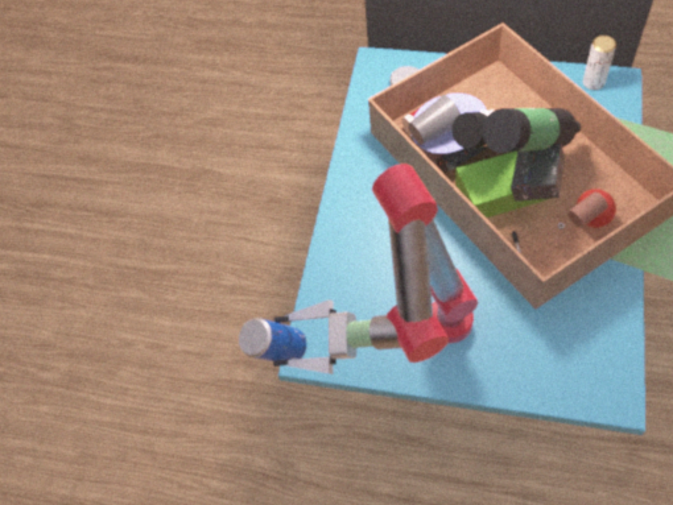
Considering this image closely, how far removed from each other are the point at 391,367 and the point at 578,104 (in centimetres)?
75.8

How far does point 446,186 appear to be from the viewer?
1.669m

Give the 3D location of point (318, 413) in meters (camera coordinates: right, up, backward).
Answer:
(-0.053, -0.482, -2.327)

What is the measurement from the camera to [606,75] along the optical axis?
6.129 feet

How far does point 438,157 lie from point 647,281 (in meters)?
1.059

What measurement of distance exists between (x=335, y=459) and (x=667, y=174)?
1203mm

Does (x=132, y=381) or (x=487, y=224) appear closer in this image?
(x=487, y=224)

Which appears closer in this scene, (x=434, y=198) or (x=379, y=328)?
(x=379, y=328)

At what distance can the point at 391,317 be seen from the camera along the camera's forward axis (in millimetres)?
1212

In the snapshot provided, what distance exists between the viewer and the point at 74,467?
2.307 metres

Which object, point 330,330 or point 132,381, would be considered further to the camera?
point 132,381

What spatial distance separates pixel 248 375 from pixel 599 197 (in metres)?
1.255

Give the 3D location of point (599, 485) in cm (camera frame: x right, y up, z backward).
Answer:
(72.8, -64.6, -214.7)

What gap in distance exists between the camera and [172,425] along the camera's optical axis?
2.348 metres

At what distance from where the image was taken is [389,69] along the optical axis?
2000mm

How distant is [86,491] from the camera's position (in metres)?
2.266

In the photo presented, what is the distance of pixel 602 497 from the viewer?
2.130m
